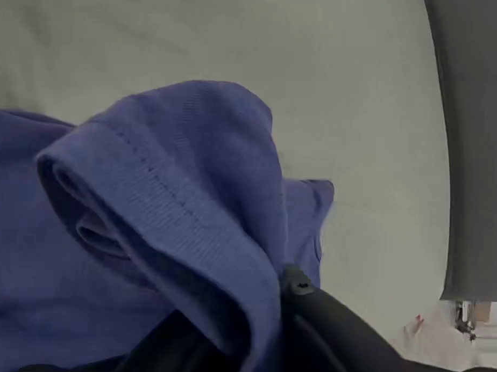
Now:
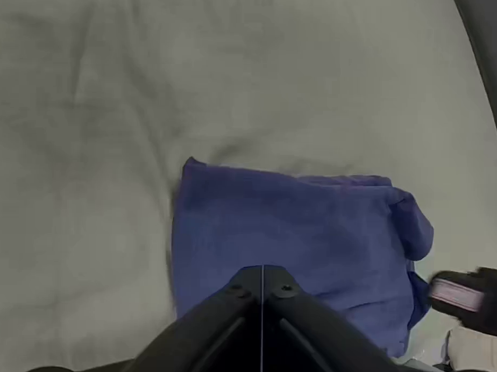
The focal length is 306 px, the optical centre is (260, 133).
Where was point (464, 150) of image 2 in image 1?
[412, 165]
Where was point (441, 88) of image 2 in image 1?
[398, 97]
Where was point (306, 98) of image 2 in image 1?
[240, 77]
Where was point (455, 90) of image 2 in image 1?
[412, 102]
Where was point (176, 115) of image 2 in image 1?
[71, 70]
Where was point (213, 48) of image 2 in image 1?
[137, 0]
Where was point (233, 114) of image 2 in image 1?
[143, 79]
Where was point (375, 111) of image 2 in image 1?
[320, 107]
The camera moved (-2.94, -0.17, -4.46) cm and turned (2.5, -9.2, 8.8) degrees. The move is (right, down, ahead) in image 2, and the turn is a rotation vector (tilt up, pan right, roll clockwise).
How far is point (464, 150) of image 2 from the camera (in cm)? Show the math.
Match in image 1: (412, 165)
Lens distortion: too large to triangulate
Estimated depth ≈ 57.9 cm
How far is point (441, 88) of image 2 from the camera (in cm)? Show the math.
Match in image 1: (398, 97)
Lens distortion: too large to triangulate
Estimated depth ≈ 58.3 cm
